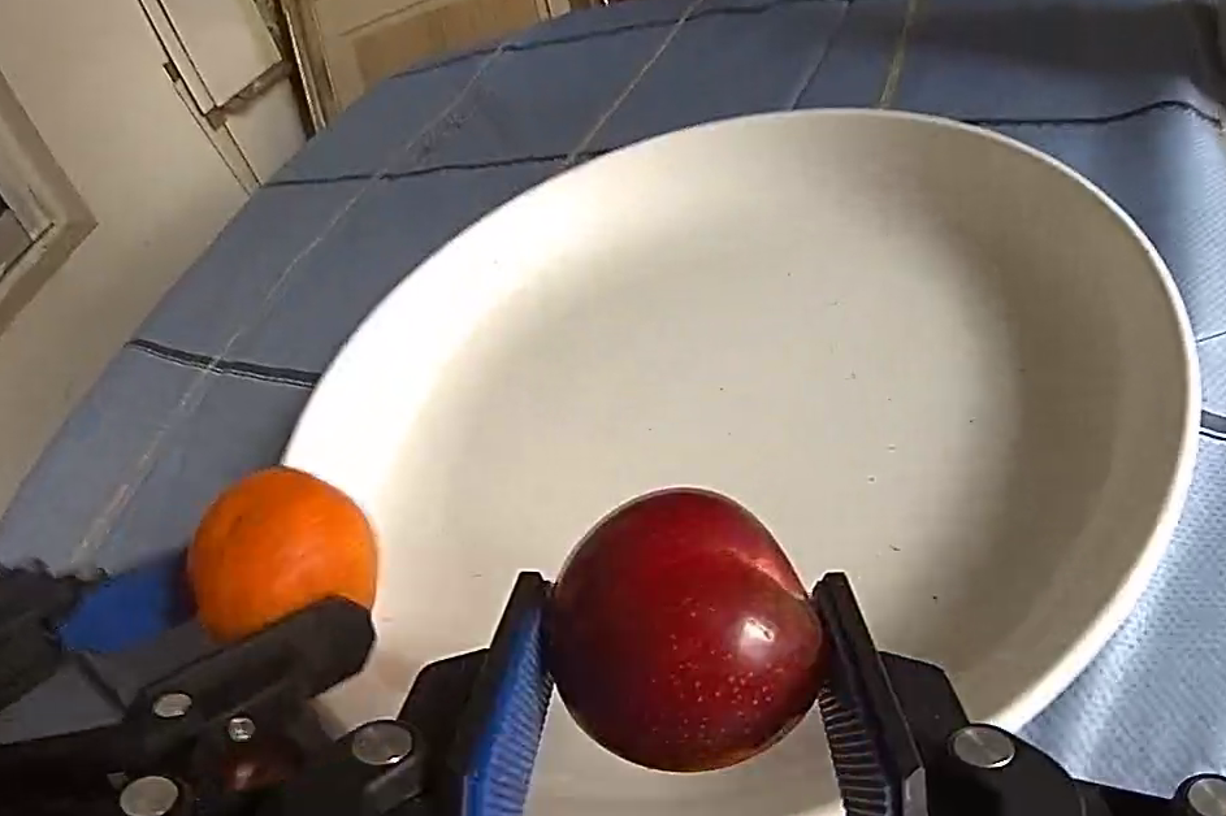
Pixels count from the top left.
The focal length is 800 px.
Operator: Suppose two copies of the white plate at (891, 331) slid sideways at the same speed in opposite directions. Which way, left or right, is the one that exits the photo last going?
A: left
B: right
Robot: A
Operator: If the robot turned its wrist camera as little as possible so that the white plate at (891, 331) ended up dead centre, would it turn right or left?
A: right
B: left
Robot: A
